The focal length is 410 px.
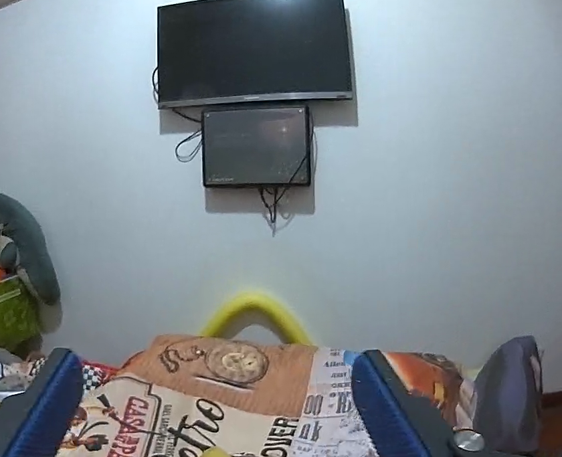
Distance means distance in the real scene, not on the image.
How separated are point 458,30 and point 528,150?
52.9 centimetres

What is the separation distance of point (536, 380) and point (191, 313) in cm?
140.2

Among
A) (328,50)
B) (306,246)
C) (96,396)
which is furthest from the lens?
(306,246)

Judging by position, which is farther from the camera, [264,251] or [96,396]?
[264,251]

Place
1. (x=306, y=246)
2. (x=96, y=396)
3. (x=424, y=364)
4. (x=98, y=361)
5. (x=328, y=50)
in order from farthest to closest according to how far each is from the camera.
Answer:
(x=98, y=361) → (x=306, y=246) → (x=328, y=50) → (x=424, y=364) → (x=96, y=396)

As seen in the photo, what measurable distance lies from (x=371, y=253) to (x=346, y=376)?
0.812 metres

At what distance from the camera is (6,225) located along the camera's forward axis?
145.5cm

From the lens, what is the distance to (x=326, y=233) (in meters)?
1.518

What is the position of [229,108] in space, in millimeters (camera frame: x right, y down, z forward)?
(-177, -432, 1442)

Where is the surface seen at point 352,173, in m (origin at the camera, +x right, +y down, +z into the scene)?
(0.263, -0.199, 1.486)

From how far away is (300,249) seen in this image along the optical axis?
1.534m

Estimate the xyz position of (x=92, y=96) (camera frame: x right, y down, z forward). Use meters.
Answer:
(-0.768, -0.566, 1.546)

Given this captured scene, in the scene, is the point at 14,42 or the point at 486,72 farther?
the point at 14,42

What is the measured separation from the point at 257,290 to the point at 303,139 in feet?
1.929

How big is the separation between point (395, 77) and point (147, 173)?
1023 millimetres

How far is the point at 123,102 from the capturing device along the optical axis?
1.537 m

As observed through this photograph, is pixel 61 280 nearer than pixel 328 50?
No

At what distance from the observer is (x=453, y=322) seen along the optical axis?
1.504 meters

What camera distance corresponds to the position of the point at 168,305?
1603 millimetres

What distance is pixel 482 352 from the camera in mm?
1503

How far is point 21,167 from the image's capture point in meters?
1.601

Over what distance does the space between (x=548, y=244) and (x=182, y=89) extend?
155.4cm

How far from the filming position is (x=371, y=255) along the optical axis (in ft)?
4.956
